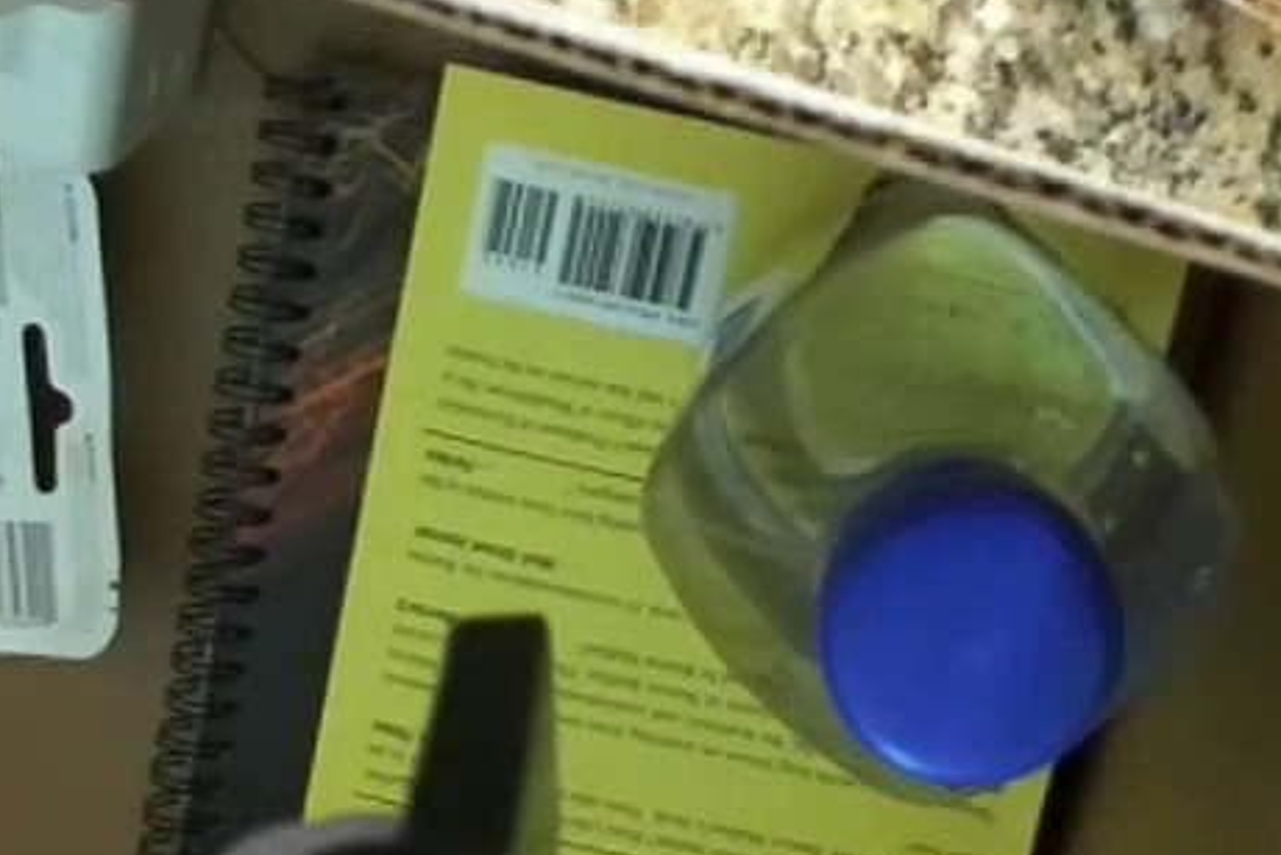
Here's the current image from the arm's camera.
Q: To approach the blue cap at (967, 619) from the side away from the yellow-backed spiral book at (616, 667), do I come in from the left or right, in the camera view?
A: right
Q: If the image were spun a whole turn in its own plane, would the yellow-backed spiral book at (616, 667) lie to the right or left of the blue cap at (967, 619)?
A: left
